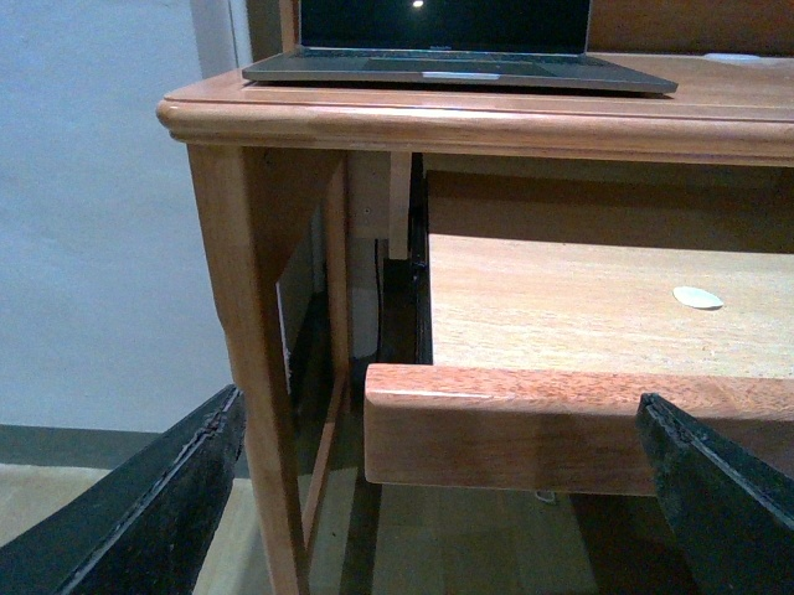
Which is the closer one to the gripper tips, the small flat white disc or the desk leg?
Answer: the small flat white disc
